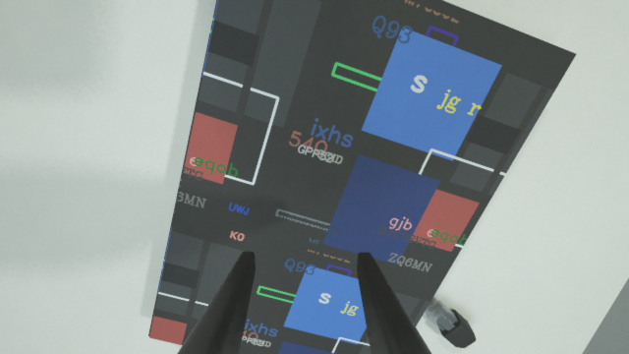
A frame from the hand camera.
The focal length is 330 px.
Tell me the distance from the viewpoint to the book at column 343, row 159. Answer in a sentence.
The camera is 6.0 in from the book at column 343, row 159.

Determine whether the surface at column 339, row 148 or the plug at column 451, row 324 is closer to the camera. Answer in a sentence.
It looks like the surface at column 339, row 148 is nearer.

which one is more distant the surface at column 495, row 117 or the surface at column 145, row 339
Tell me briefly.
The surface at column 145, row 339, by depth.

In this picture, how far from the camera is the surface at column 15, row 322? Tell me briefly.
About 8.4 in.

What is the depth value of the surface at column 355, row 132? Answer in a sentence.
That's 5.8 in.

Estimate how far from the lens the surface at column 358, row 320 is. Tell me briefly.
Looks like 7.4 in.

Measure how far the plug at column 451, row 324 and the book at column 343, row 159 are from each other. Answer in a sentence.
I'd say 5.1 in.

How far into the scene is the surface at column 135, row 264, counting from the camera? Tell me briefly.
Roughly 7.8 in.

